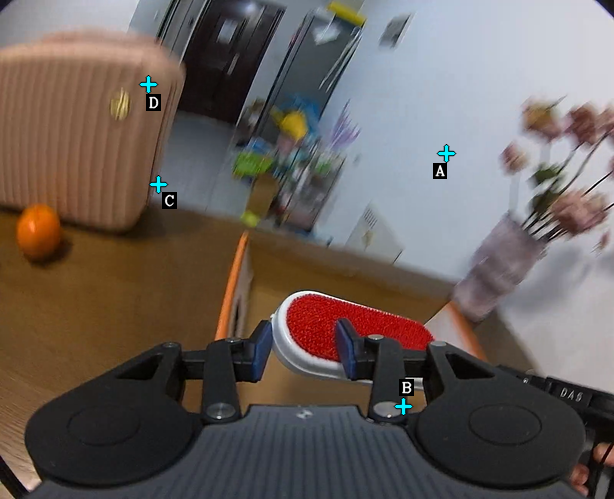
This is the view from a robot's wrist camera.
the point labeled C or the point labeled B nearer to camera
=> The point labeled B
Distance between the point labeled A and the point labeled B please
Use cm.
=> 124 cm
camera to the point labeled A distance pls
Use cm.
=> 106 cm
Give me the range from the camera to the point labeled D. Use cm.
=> 23 cm
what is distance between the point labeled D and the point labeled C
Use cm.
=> 202 cm
